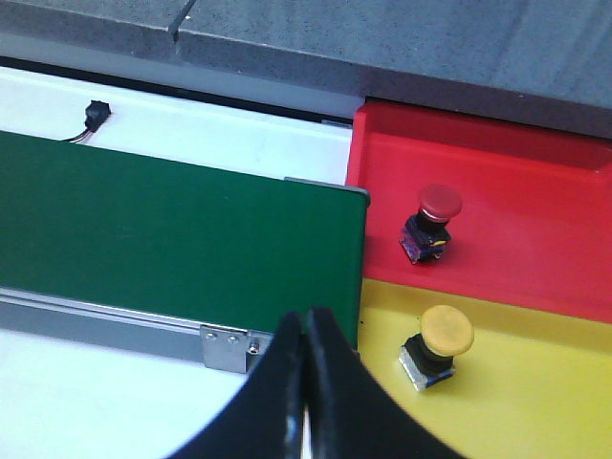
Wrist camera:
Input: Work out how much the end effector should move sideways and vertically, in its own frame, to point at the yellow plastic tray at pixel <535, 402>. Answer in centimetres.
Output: 18.4 centimetres right, 20.4 centimetres down
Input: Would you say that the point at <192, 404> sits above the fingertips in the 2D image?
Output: no
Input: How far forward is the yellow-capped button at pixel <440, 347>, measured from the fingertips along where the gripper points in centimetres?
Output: around 18.1 centimetres
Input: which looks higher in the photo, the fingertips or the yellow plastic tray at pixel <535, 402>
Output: the fingertips
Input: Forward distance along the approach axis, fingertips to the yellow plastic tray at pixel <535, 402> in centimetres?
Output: around 21.2 centimetres
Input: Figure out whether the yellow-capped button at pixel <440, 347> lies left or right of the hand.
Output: right
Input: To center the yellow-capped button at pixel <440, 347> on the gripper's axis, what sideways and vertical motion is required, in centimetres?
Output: 9.2 centimetres right, 13.0 centimetres down
